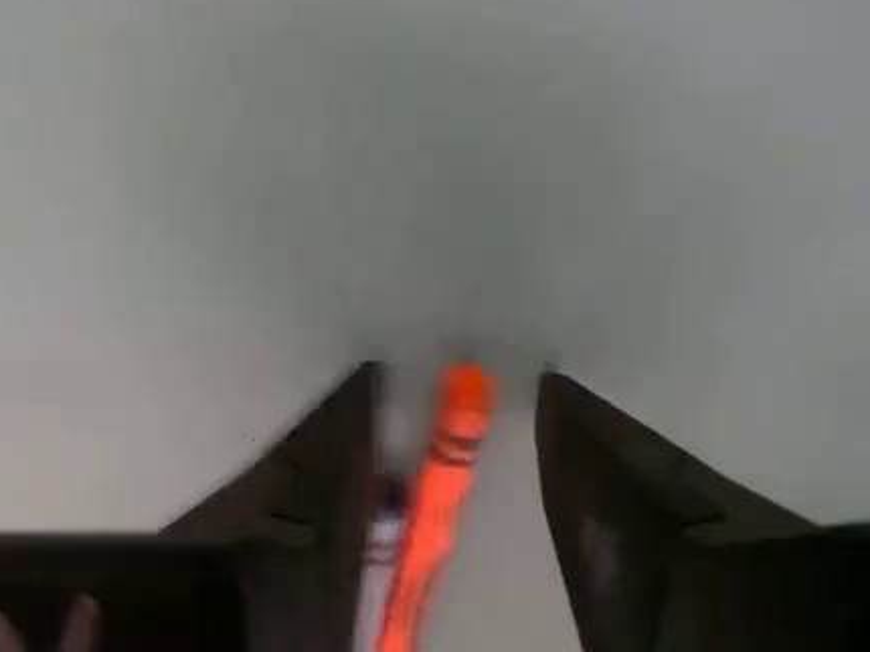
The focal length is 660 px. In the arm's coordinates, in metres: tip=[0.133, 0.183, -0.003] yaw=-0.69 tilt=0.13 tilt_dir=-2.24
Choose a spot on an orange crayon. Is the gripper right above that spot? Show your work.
Orange crayon: pixel (442, 454)
Spot straight below the gripper: (455, 402)
Offset right in the picture ≈ -0.003 m
Offset up in the picture ≈ -0.009 m
Picture right, in the arm's axes = (cos(yaw), sin(yaw)) = (cos(-0.69), sin(-0.69)) = (0.771, -0.637)
Picture up, in the arm's axes = (-sin(yaw), cos(yaw)) = (0.637, 0.771)
Move = offset right × picture right + offset up × picture up = -0.003 × (0.771, -0.637) + (-0.009) × (0.637, 0.771) = (-0.008, -0.005) m
Target = tip + move = (0.133, 0.183) + (-0.008, -0.005) = (0.125, 0.178) m
Length of the move = √((-0.008)² + (-0.005)²) = 0.009 m
Lined up (within 0.02 m)? 0.009 < 0.02, so yes
